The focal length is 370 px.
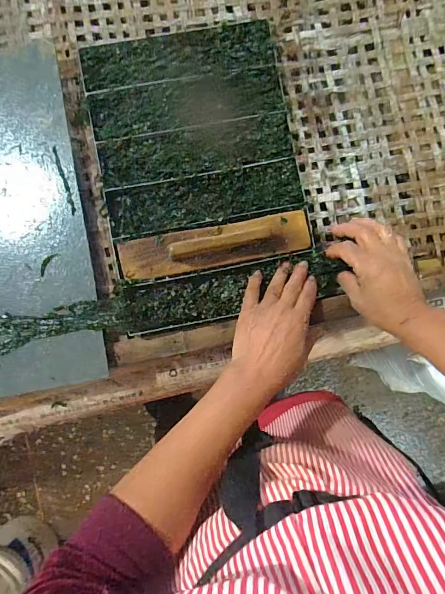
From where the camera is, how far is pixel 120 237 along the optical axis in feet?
1.45

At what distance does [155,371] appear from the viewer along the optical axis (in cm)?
50.5

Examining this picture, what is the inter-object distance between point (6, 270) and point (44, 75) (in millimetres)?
241

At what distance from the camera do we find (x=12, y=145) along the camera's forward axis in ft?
1.47

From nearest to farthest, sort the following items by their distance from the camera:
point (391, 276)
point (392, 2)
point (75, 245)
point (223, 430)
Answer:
point (223, 430) < point (391, 276) < point (75, 245) < point (392, 2)

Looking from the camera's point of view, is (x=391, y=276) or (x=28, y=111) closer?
(x=391, y=276)

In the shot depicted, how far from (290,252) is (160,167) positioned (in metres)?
0.19

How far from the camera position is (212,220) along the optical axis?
1.489 feet

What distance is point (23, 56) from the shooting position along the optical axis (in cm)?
45.1

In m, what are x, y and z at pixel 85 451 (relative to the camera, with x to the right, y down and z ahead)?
(-0.496, 0.561, 1.334)

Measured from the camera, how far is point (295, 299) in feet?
1.43

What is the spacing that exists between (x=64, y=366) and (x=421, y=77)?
0.59m

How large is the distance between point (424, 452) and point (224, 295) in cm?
126.2

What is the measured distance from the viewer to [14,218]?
452 millimetres

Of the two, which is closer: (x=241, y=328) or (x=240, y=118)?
(x=241, y=328)

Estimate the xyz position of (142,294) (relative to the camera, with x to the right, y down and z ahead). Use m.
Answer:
(-0.097, -0.003, 0.446)

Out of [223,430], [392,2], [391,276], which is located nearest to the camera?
[223,430]

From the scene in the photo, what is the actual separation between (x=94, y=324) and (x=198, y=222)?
176 mm

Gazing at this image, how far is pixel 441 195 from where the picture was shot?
1.573 ft

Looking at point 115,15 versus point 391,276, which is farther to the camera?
point 115,15

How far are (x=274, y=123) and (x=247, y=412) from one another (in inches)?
13.88

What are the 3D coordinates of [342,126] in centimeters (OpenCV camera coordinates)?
(16.1, -22.7, 49.1)

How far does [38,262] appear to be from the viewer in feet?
1.48
